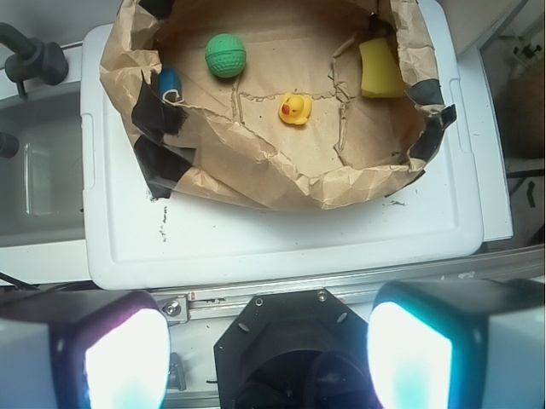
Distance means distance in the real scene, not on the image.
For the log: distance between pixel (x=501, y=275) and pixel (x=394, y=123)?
Approx. 8.1 inches.
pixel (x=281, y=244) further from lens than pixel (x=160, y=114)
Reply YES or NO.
YES.
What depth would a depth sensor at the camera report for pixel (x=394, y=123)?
Approx. 11.1 inches.
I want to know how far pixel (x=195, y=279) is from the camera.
Approx. 10.9 inches.
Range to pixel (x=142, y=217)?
Approx. 11.0 inches.
